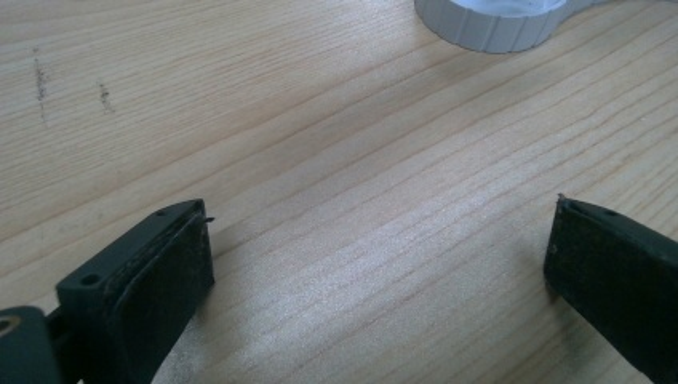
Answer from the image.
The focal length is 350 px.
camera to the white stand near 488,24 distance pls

Approx. 12.3 centimetres

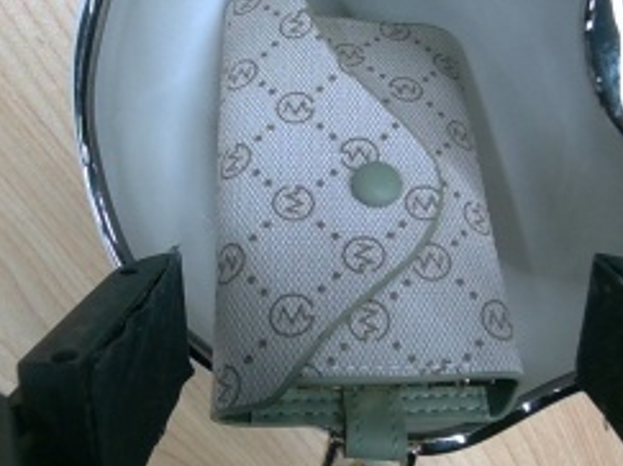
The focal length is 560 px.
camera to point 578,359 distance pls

Approx. 9.4 centimetres

